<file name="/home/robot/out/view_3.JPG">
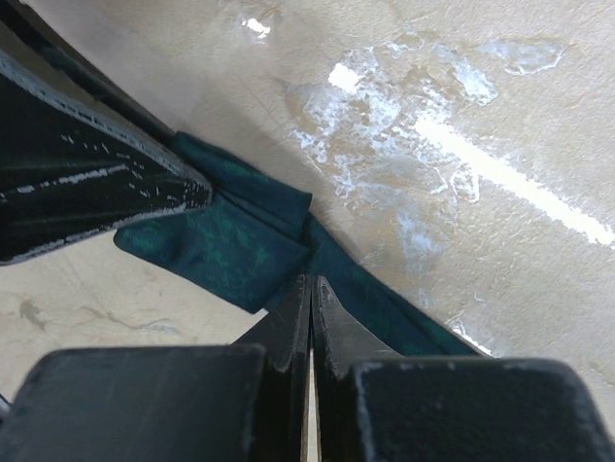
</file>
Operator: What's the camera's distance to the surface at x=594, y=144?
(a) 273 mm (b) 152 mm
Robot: (b) 152 mm
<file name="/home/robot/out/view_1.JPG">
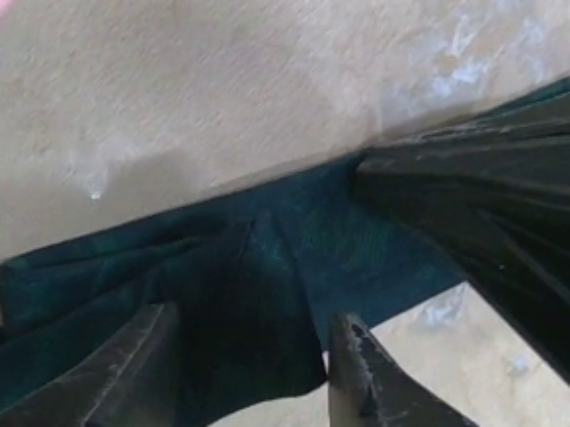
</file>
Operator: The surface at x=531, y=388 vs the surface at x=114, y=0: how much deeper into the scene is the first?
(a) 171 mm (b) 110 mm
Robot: (b) 110 mm
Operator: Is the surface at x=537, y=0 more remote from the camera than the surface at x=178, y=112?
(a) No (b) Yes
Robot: (b) Yes
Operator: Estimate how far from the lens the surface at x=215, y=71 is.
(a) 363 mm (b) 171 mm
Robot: (b) 171 mm
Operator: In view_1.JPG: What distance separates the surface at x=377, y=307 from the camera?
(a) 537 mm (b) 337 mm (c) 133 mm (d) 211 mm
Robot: (d) 211 mm
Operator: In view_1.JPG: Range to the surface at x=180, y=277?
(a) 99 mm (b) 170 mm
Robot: (b) 170 mm
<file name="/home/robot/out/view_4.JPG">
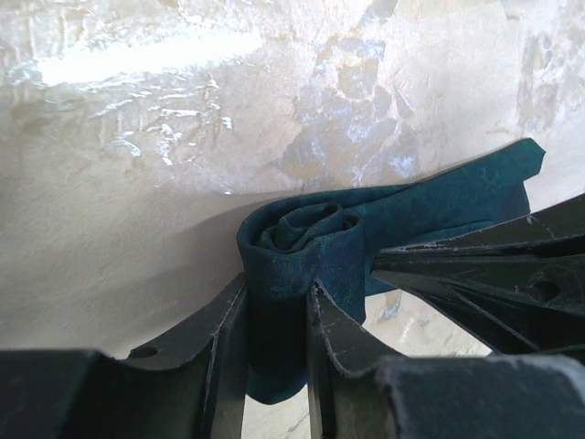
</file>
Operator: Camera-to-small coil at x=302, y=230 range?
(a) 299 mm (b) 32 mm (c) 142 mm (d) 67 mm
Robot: (c) 142 mm
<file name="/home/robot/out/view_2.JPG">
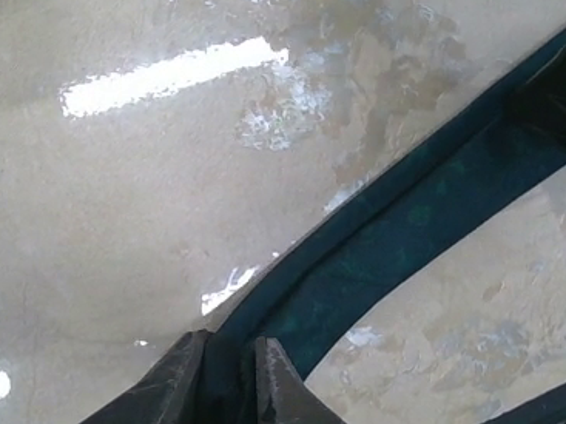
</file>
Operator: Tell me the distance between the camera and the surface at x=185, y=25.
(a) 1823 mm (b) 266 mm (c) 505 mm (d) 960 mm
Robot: (b) 266 mm
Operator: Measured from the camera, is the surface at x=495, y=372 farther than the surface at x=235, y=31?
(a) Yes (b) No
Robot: (a) Yes
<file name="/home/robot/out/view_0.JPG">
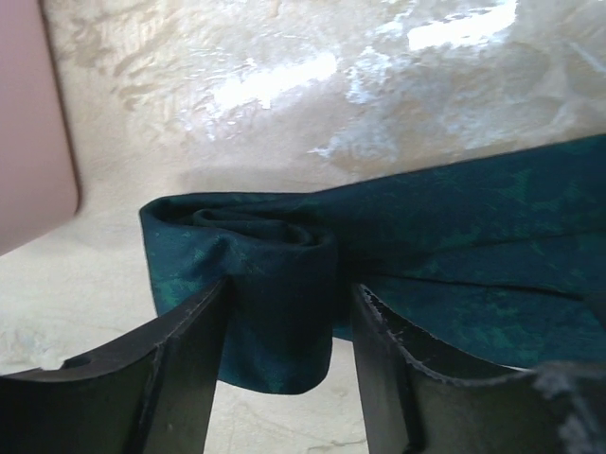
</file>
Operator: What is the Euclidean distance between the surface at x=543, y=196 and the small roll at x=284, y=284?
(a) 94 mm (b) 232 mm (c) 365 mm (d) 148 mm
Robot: (a) 94 mm
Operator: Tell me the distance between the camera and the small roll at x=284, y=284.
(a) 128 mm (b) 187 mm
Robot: (a) 128 mm
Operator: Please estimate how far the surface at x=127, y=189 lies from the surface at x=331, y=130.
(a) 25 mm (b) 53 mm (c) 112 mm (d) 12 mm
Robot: (c) 112 mm
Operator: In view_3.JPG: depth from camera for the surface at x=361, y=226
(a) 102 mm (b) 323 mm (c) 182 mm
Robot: (c) 182 mm
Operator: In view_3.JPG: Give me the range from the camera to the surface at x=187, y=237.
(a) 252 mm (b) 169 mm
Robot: (b) 169 mm
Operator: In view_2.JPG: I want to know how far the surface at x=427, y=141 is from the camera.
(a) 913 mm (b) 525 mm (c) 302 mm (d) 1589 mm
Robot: (c) 302 mm
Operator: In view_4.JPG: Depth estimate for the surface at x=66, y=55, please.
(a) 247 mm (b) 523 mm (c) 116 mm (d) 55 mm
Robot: (c) 116 mm
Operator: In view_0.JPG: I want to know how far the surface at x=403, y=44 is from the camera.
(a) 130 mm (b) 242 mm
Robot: (a) 130 mm
